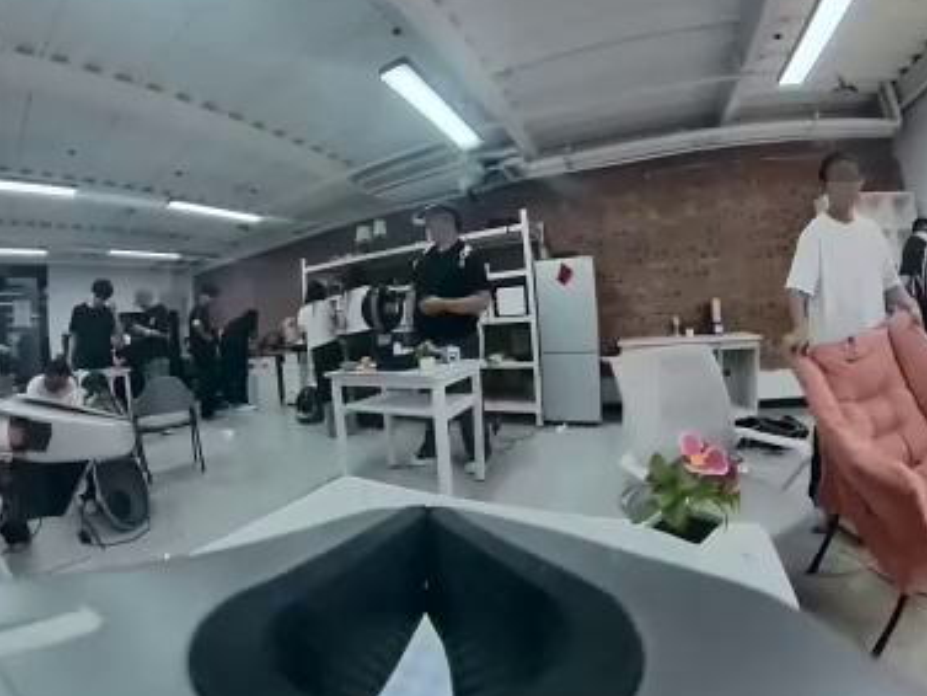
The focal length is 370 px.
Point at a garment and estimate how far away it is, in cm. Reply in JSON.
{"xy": [443, 274], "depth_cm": 235.2}
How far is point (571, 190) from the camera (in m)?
3.67
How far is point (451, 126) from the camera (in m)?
2.62
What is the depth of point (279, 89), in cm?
245.5
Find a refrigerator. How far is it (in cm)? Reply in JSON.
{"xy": [564, 281], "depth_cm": 319.0}
